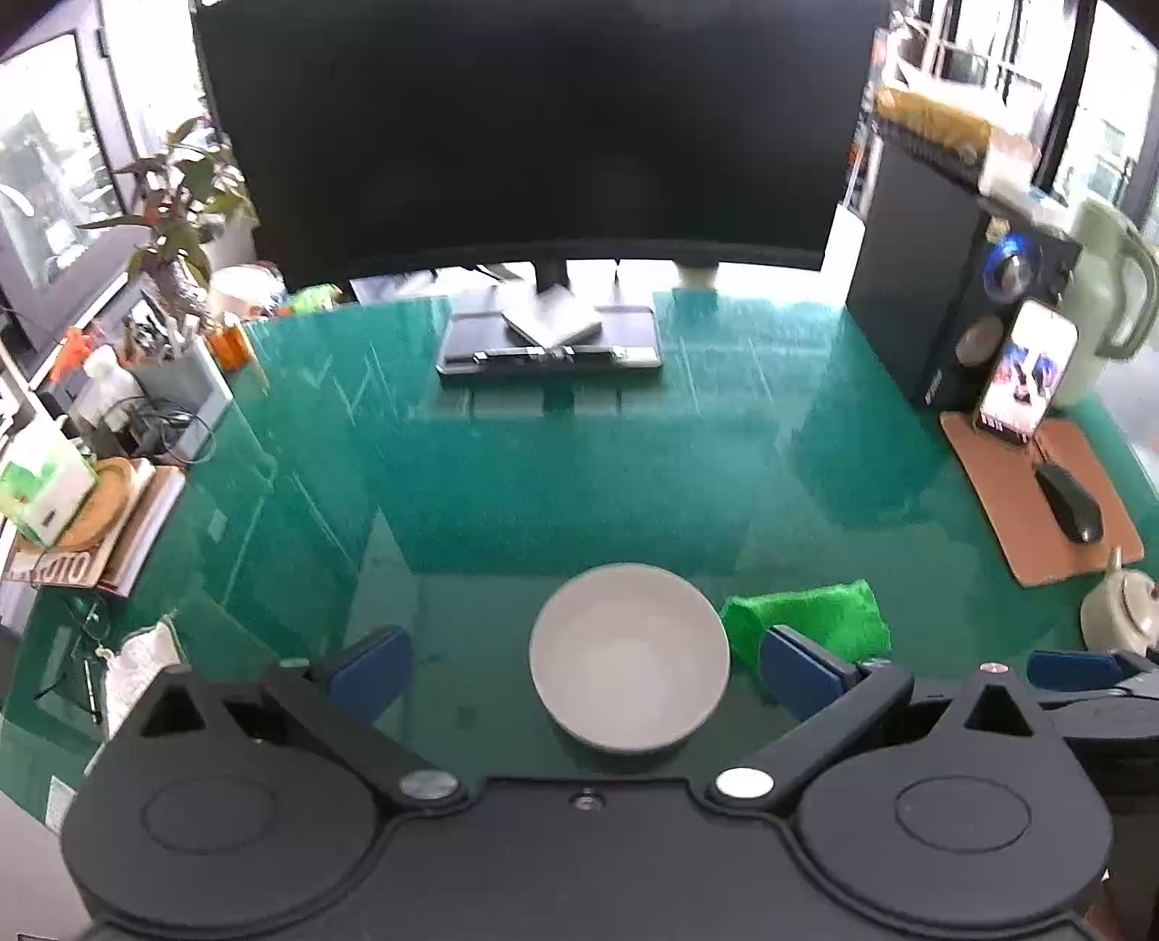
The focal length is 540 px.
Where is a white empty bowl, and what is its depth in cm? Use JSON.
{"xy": [630, 655], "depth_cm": 30.4}
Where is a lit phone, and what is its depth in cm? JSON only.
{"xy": [1023, 381], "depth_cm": 39.3}
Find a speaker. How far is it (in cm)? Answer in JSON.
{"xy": [948, 289], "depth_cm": 38.5}
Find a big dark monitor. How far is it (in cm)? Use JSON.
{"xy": [552, 132], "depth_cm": 34.5}
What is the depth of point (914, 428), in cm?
46.1
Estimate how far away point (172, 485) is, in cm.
41.8
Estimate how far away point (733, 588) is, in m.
0.365
